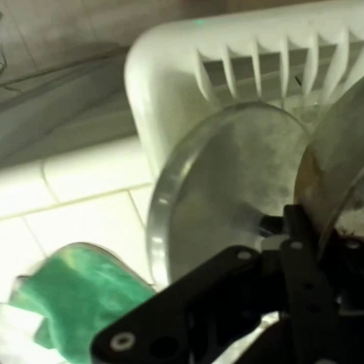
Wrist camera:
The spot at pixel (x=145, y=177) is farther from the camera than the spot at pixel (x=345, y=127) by 8.9 inches.
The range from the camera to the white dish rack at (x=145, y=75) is 7.8 inches.
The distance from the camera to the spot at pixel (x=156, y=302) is 3.9 inches.
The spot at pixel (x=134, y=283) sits 15.9 inches from the camera.
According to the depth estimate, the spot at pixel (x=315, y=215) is 5.3 inches from the camera.
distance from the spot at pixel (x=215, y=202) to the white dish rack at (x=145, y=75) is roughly 3.1 inches
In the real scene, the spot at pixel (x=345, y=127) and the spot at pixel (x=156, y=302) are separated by 3.6 inches, point to point.
